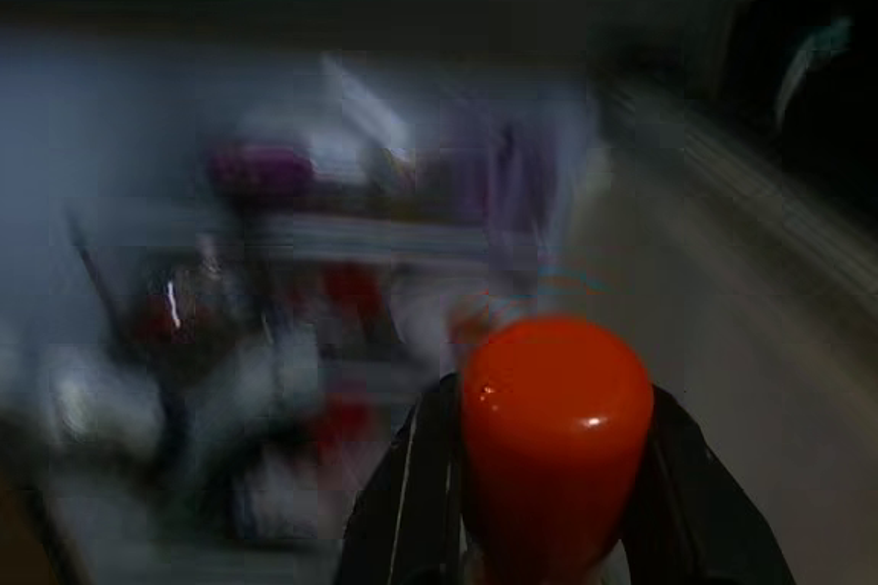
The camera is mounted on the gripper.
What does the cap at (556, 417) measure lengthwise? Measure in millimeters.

Around 36 millimeters long.

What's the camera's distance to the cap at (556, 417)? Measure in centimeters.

About 7.1 centimeters.

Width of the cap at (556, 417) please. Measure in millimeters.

21 millimeters

